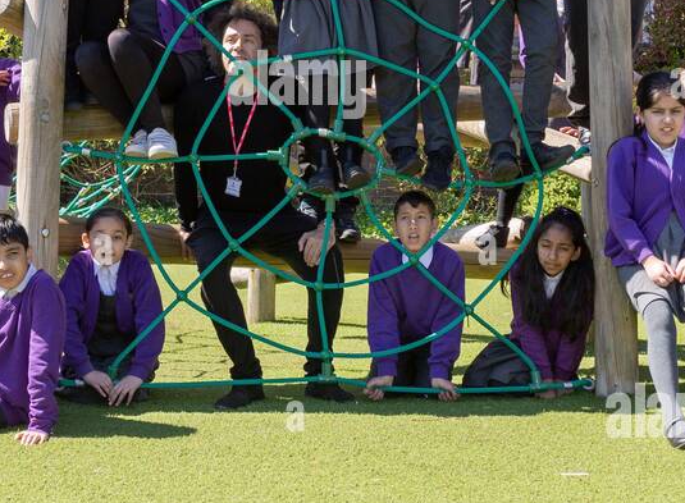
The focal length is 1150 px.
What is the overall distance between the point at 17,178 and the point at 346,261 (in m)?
1.72

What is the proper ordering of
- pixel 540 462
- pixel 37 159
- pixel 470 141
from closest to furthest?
pixel 540 462 < pixel 37 159 < pixel 470 141

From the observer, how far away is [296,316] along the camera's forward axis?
773 centimetres

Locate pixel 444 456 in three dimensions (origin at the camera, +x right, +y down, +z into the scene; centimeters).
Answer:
(32, 65, 374)

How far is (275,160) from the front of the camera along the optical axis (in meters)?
4.74

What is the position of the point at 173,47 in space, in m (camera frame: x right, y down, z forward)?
(-0.70, -0.85, 4.69)

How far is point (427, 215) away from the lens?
15.8 ft

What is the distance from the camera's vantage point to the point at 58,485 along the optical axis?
130 inches

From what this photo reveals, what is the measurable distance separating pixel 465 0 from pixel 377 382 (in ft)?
5.47

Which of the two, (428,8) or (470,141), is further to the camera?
(470,141)

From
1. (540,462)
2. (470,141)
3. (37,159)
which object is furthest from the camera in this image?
(470,141)

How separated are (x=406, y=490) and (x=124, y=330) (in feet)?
5.93

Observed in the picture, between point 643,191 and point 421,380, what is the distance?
121cm

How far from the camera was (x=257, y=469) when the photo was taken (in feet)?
11.6

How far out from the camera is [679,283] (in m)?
4.39

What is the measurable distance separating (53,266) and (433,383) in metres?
1.60

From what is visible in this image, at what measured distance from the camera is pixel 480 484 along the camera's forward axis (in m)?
3.40

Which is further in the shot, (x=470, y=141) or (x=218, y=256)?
(x=470, y=141)

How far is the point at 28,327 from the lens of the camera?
406 centimetres

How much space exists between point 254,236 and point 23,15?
51.5 inches

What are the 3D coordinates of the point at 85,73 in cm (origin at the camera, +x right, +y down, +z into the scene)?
(-105, -73, 460)

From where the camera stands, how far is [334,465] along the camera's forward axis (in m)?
3.60

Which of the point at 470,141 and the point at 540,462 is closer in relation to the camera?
the point at 540,462
